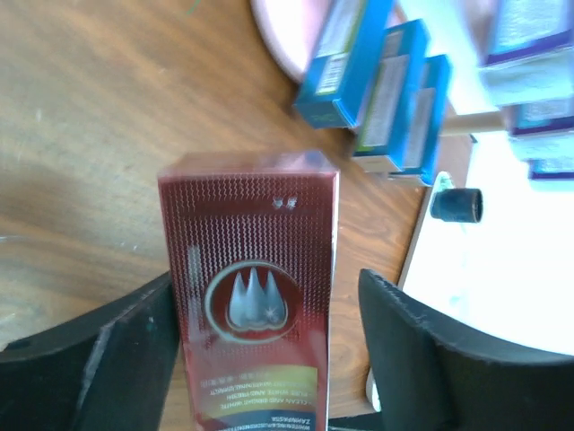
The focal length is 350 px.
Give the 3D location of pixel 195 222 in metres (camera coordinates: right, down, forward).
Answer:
(-0.028, 0.001, 0.099)

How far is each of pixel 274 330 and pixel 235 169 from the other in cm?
5.3

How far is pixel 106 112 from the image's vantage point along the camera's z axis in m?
0.24

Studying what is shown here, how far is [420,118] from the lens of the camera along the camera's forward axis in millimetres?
477

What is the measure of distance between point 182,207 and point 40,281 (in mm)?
180

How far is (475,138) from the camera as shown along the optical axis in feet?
2.99

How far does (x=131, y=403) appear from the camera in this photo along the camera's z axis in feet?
0.30

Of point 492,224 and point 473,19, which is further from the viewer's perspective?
point 492,224

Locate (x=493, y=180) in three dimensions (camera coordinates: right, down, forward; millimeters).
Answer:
(502, -96, 866)

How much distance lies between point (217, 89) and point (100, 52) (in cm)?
9.5

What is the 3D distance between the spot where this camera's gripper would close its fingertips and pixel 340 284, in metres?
0.33

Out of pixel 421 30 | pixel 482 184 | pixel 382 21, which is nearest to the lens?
pixel 382 21

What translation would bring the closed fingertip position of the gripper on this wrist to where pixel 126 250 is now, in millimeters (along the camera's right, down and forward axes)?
(-114, -1, 107)

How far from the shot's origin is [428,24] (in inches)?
22.61

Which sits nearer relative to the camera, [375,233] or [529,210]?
[375,233]

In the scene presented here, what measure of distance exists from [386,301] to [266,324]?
0.04 meters

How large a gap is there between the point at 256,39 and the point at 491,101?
216mm

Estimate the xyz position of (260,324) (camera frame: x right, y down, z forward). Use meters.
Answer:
(-0.010, 0.034, 0.111)

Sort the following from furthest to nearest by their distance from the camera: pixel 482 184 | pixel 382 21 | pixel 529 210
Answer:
pixel 482 184
pixel 529 210
pixel 382 21

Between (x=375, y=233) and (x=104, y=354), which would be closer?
(x=104, y=354)

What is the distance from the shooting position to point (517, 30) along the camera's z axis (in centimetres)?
20.5

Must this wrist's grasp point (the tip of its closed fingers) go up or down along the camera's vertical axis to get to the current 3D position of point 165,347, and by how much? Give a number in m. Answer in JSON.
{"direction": "down", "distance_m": 0.019}

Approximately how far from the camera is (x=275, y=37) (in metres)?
0.32

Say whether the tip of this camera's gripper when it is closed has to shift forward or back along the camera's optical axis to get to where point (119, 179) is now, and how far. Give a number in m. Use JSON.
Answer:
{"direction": "forward", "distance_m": 0.100}

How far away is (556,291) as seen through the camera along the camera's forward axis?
0.71m

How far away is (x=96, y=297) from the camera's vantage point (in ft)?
0.79

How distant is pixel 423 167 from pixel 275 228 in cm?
40.4
